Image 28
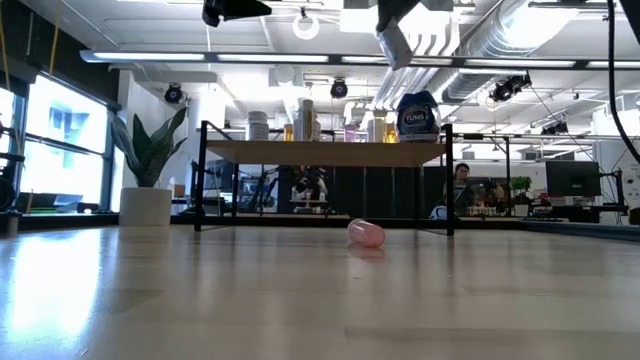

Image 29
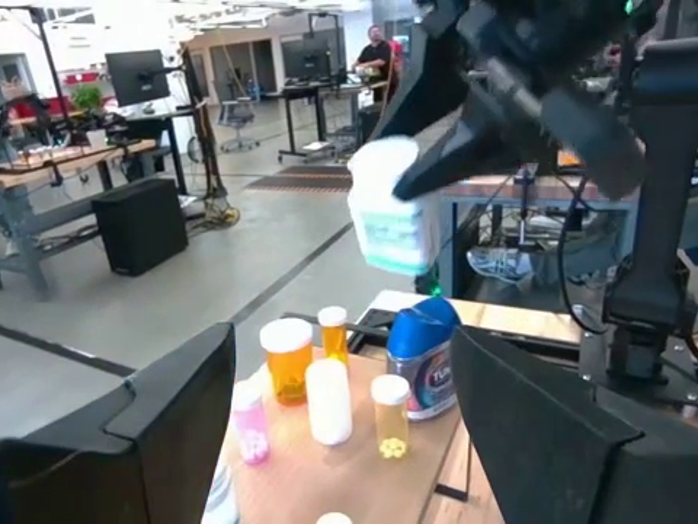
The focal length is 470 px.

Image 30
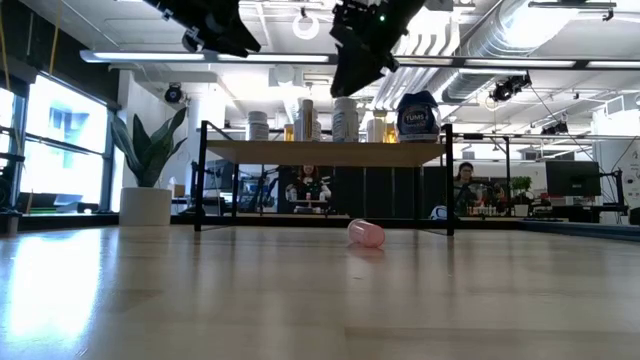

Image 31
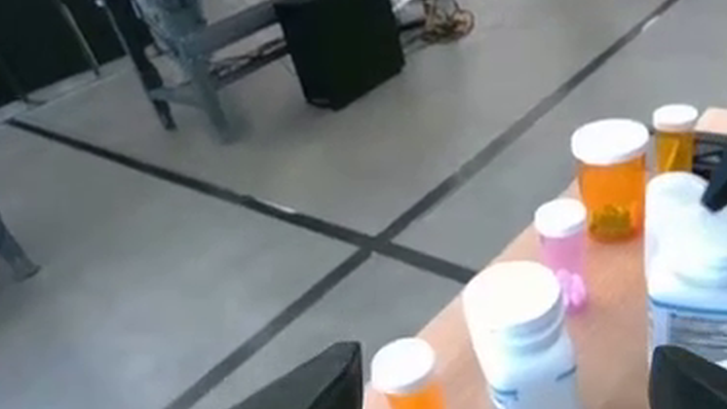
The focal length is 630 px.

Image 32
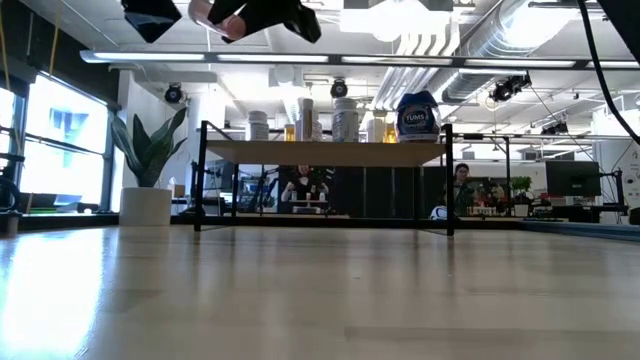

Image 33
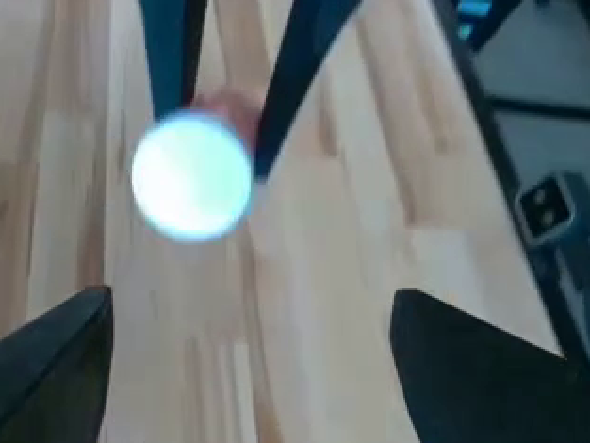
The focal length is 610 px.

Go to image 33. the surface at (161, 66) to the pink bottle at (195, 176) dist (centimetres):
4
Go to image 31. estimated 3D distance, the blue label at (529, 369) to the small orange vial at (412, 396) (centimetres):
5
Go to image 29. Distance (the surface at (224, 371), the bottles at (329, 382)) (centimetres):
27
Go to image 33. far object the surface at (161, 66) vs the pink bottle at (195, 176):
surface at (161, 66)
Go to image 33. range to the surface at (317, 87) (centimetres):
52
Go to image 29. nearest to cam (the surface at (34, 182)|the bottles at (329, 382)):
bottles at (329, 382)
